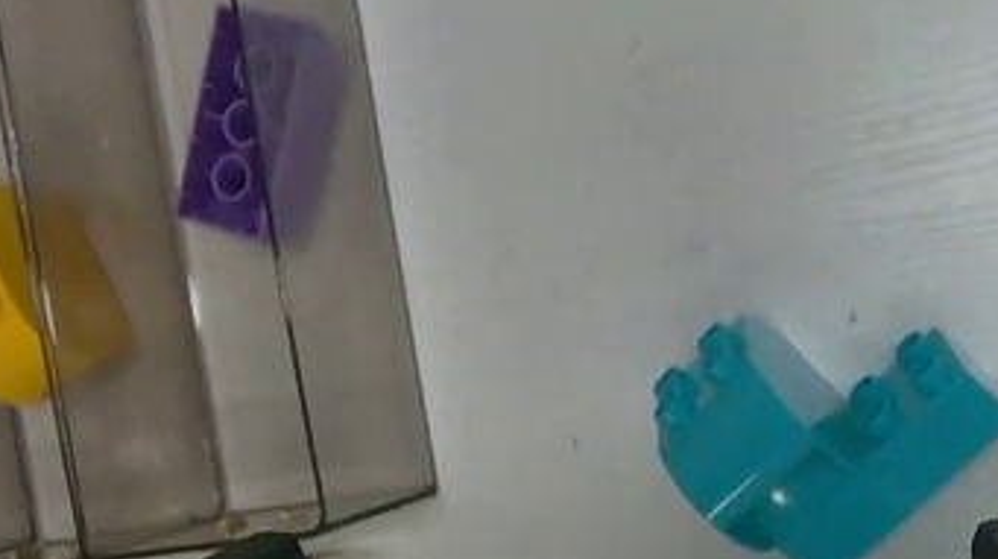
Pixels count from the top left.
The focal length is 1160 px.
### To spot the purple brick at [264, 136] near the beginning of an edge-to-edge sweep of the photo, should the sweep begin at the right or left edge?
left

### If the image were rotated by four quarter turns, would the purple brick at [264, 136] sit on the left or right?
left

